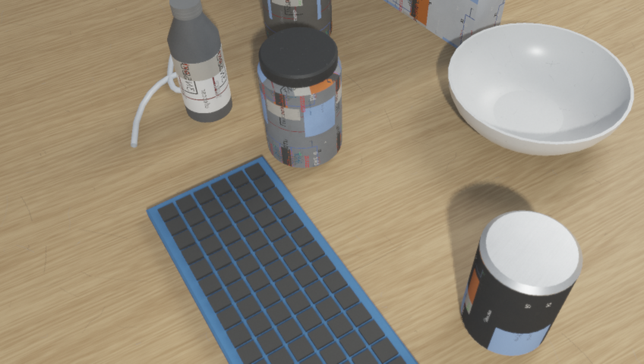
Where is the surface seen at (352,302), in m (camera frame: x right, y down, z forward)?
(0.026, 0.103, 0.546)

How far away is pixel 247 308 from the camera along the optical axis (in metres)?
0.546

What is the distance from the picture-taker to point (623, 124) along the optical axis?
691 mm

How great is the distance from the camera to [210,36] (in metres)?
0.640

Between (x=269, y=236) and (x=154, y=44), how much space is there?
35.0 cm

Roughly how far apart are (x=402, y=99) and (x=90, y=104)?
360 millimetres

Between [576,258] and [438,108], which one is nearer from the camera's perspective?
[576,258]

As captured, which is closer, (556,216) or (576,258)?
(576,258)

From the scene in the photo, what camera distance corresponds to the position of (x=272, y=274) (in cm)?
56.6

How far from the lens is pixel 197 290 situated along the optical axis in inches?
22.12

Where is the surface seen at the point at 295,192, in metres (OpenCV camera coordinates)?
(-0.027, 0.011, 0.645)

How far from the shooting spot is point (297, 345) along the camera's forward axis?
0.523m

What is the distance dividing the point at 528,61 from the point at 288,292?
0.399 meters

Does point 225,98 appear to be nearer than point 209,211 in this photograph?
No

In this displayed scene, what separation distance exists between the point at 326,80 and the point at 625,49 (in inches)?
16.21

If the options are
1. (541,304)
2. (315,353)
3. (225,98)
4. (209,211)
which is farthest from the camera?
(225,98)

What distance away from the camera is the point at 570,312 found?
552 mm

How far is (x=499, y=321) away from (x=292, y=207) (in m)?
0.225

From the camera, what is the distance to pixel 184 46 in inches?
24.97

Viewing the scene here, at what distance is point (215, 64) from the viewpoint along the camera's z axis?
2.167 ft

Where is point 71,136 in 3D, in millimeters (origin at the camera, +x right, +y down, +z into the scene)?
(-278, -50, 706)

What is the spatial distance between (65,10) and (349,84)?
16.19 inches

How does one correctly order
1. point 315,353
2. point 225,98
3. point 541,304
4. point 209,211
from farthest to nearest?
point 225,98 > point 209,211 > point 315,353 > point 541,304
